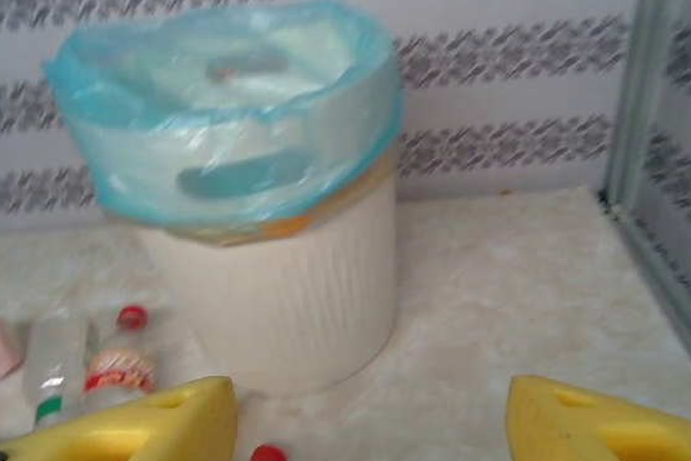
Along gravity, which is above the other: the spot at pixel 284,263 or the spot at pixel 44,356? spot at pixel 284,263
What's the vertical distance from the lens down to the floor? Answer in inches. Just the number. 16.3
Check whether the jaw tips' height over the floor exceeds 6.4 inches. Yes.
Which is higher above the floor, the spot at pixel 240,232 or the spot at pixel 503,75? spot at pixel 240,232
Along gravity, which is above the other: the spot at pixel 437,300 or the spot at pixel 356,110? spot at pixel 356,110
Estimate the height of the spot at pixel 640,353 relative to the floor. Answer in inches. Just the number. 0.0
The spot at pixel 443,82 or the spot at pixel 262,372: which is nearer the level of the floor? spot at pixel 262,372
